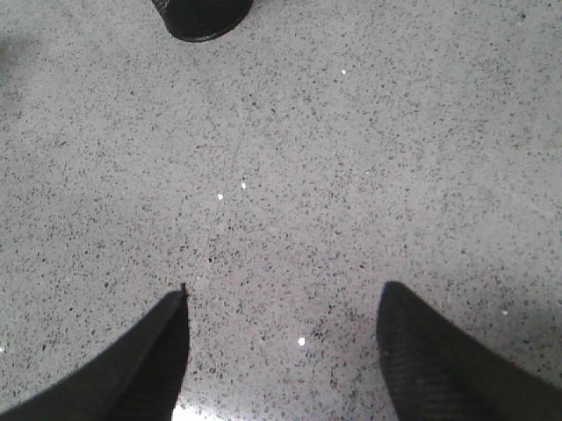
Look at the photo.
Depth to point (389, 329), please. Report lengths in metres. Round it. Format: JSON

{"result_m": 0.11}

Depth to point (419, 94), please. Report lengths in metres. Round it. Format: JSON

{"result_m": 0.29}

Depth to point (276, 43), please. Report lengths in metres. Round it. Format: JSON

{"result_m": 0.34}

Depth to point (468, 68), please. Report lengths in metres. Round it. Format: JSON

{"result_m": 0.29}

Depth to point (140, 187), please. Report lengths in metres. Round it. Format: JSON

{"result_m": 0.32}

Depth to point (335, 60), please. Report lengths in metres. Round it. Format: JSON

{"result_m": 0.32}

